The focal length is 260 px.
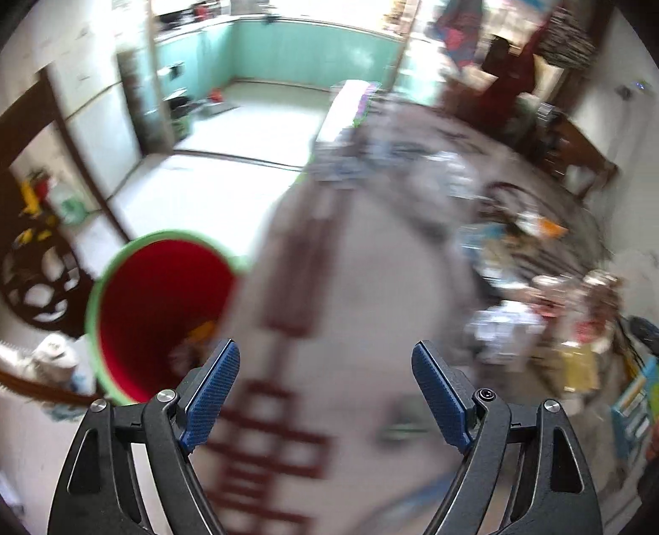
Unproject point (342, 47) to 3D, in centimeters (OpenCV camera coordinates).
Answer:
(12.8, -197.7, 169.2)

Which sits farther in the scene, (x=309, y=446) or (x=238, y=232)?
(x=238, y=232)

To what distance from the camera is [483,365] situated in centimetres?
20.8

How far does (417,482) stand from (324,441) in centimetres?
8.9

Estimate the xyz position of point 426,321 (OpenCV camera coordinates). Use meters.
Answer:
(0.090, 0.049, 0.223)

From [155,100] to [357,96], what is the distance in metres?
1.372

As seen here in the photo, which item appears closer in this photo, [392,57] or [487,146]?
[487,146]

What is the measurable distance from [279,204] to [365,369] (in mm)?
194

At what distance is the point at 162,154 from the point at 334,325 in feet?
5.775

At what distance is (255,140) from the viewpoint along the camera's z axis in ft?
4.917

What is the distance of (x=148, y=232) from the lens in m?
1.036

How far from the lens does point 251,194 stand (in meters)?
1.248

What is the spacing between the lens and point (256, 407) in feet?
0.535

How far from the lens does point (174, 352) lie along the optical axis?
1.299 ft

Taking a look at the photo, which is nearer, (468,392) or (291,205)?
(468,392)

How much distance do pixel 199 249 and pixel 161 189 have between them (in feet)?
4.018

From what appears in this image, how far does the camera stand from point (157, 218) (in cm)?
108.4

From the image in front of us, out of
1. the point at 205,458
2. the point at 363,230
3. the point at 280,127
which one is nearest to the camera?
the point at 205,458

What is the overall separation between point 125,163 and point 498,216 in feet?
5.940

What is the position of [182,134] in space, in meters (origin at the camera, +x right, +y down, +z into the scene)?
(-1.005, -0.918, 1.398)

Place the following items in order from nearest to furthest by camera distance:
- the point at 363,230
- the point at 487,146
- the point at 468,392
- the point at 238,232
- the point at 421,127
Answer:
the point at 468,392
the point at 363,230
the point at 421,127
the point at 487,146
the point at 238,232

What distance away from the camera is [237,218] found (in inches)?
45.52

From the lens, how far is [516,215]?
0.355 metres
